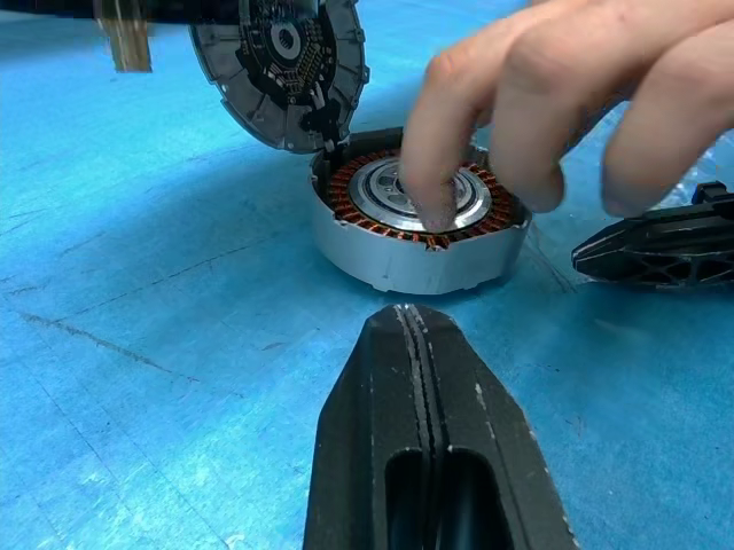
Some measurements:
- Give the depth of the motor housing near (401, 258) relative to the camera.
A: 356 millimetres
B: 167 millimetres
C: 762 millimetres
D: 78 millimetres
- B
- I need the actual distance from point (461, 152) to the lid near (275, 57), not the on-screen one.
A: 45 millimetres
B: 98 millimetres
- B
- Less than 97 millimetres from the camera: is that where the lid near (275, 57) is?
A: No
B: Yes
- A
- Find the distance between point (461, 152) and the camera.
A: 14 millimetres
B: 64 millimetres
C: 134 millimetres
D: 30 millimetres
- C
